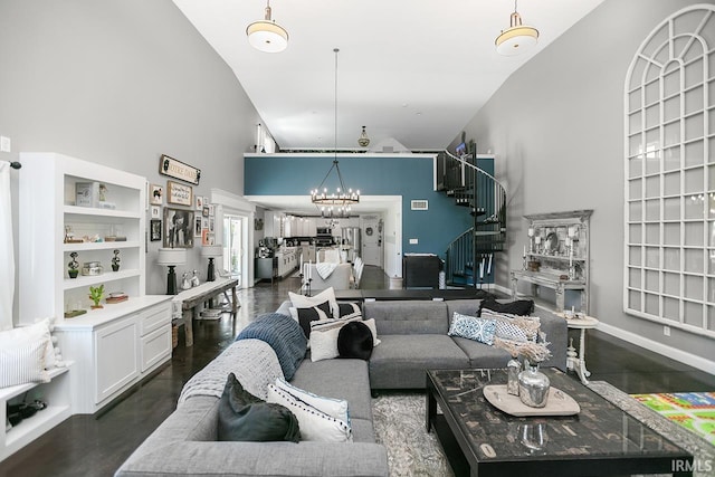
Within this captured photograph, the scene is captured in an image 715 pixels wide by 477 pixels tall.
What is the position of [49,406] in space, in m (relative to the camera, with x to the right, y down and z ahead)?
(-2.43, 1.32, 2.64)

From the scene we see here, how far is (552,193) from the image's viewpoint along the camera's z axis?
6117 millimetres

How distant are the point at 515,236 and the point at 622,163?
297 centimetres

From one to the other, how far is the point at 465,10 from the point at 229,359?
563cm

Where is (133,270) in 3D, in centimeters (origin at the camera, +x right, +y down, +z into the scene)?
(-250, 36, 373)

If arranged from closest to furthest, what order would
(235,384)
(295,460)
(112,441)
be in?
(295,460) → (235,384) → (112,441)

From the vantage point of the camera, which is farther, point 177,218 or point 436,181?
point 436,181

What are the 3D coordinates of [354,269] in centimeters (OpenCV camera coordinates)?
(-7, 75, 807)

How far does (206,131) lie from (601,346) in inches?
273

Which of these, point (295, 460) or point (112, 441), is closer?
point (295, 460)

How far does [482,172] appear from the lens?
7676mm

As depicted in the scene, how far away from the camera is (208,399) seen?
1.53 m

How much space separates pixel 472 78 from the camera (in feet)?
24.2

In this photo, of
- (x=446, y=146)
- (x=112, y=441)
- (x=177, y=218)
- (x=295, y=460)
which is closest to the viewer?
(x=295, y=460)

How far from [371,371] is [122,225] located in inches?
127

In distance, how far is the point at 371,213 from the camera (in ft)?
48.4

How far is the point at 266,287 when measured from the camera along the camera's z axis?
28.5ft

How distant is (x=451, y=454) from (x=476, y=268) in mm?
5630

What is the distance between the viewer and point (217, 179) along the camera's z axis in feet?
21.7

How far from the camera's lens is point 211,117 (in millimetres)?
6219

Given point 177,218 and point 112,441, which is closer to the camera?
point 112,441

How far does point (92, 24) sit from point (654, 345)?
7214 millimetres

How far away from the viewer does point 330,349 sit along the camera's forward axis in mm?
2854
